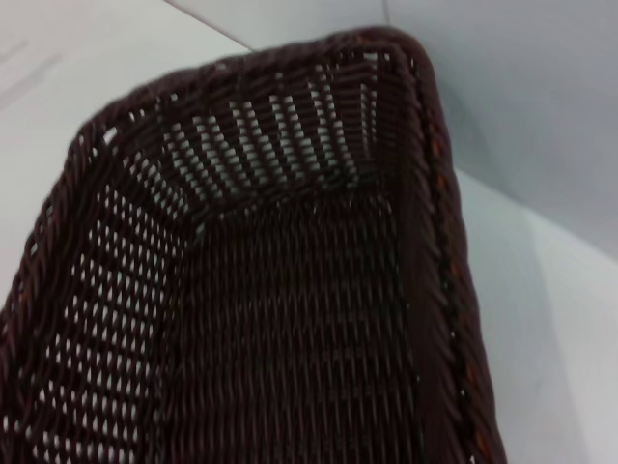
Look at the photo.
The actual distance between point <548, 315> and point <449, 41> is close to 6.0 in.
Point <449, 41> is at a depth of 11.5 in.
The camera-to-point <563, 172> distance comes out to 11.7 in.
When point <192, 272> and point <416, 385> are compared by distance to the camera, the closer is point <416, 385>.
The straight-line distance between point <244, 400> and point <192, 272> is 3.9 in.
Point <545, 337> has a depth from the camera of 12.1 in.
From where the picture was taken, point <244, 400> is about 12.5 in away.
